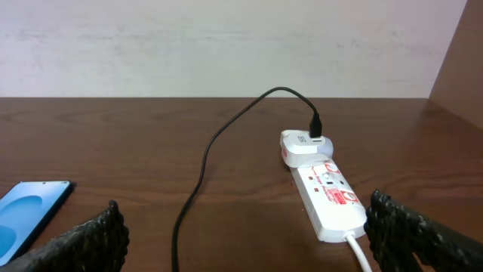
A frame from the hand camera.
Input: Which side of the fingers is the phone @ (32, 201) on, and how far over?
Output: left by 26.2 centimeters
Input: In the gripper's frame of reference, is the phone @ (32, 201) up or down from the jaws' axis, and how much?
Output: down by 13.2 centimeters
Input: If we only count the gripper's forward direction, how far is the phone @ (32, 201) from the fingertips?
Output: 17.0 centimeters
